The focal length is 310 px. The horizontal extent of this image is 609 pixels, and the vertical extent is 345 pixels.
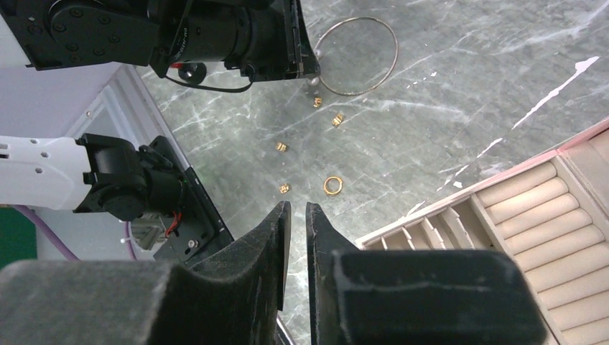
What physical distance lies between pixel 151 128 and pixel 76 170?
220 millimetres

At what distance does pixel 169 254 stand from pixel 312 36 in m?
0.371

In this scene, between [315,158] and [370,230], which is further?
[315,158]

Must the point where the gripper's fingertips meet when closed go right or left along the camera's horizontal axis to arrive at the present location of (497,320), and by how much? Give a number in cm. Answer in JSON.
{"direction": "right", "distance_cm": 2.4}

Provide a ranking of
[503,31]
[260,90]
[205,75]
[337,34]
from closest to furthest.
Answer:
[503,31] → [337,34] → [260,90] → [205,75]

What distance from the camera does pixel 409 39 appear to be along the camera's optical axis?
1.229 ft

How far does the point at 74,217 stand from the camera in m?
0.555

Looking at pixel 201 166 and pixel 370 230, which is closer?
pixel 370 230

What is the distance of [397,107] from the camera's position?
36.5cm

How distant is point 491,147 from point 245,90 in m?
0.318

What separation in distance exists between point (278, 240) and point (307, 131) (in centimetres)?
30.3

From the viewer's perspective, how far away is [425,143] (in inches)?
13.59

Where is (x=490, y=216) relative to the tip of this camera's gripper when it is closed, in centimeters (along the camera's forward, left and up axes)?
(9.7, -15.0, -1.8)

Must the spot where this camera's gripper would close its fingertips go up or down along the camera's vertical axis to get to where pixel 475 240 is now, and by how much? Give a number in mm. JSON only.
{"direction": "down", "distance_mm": 38}

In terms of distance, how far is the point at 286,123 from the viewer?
0.421 m

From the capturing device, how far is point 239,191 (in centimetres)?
43.0

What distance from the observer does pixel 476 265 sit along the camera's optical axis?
34 millimetres

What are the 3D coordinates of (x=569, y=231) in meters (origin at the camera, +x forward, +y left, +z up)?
(0.227, -0.191, -0.044)

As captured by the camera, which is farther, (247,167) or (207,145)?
(207,145)

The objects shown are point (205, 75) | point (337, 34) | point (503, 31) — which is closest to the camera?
point (503, 31)

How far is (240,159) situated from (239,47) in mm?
194

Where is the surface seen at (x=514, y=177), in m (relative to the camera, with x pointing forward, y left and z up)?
(0.243, -0.161, -0.005)

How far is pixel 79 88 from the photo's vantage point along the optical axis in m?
0.569

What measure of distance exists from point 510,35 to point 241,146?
350 millimetres

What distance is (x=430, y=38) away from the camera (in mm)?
365

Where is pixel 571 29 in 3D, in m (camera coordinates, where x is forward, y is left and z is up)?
(0.310, -0.263, 0.143)

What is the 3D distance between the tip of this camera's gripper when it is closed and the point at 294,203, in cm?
24.6
